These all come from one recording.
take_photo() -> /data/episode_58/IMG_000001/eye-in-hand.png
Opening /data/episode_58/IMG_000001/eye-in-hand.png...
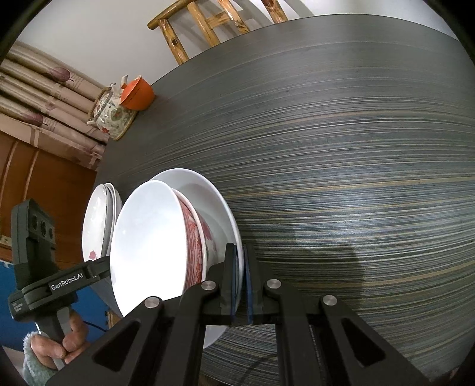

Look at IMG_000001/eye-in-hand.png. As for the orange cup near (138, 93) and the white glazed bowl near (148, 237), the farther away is the orange cup.
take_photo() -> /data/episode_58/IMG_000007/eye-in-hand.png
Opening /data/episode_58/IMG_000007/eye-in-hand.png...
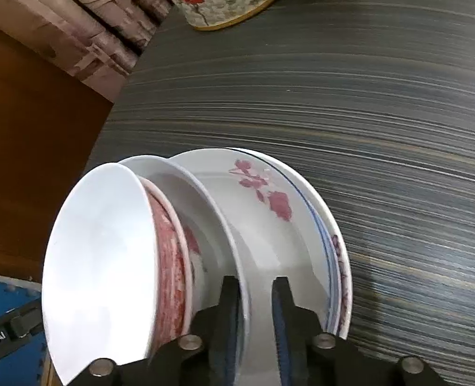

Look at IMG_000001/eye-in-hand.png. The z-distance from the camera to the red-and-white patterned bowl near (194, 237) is 0.107 m.
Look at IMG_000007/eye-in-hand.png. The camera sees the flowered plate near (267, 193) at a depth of 0.160 m.
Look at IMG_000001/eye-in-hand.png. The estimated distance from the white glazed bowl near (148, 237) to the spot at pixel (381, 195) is 0.204 m.
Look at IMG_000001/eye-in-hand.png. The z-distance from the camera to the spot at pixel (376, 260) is 0.103 m.
